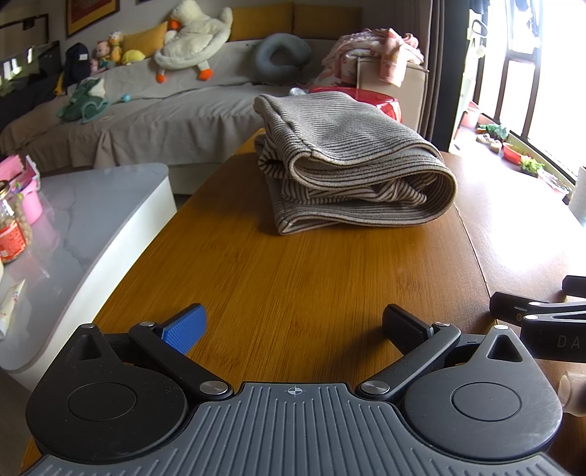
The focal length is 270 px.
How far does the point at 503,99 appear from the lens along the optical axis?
7.176ft

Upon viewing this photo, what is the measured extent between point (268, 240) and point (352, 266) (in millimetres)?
65

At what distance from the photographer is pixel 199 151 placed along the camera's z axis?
37.84 inches

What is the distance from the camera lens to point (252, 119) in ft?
2.853

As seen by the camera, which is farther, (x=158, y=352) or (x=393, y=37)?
(x=393, y=37)

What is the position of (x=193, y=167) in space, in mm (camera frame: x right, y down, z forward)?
(-404, -295, 1020)

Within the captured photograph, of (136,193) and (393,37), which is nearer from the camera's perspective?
(136,193)

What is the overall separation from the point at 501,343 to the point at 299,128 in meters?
0.189

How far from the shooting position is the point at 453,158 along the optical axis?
0.352 metres

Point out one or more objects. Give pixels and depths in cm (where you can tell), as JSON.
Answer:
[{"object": "white marble side table", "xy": [92, 227], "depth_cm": 41.1}, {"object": "wooden table", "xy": [293, 278], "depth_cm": 17.6}, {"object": "grey striped garment", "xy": [348, 165], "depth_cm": 18.4}, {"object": "jar", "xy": [11, 234]}, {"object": "sofa", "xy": [147, 110], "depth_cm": 99.5}]

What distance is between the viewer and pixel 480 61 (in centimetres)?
244.2

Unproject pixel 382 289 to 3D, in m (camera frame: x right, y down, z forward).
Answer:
(0.057, 0.031, 0.169)

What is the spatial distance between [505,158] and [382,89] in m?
2.080

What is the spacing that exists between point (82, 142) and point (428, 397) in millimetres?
1521

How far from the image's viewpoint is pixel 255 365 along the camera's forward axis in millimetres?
130

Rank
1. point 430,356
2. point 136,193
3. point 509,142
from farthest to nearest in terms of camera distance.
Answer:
point 509,142, point 136,193, point 430,356

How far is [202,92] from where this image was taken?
3.673 feet

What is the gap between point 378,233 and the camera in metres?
0.213
